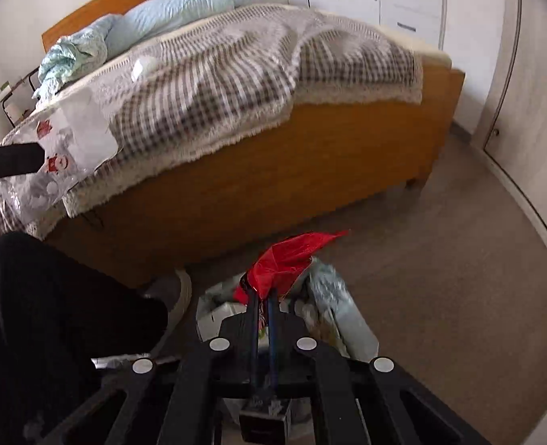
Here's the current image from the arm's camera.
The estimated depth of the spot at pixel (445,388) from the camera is 378 mm.
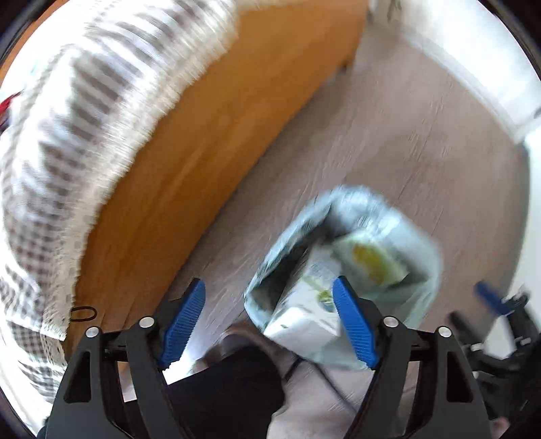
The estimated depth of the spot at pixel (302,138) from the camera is 495 mm.
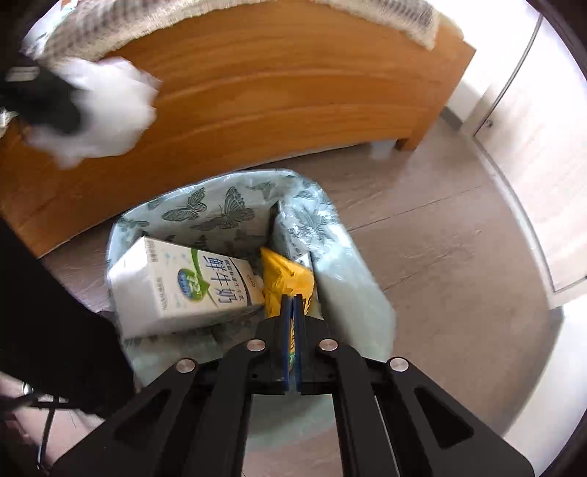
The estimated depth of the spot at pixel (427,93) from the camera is 379 mm.
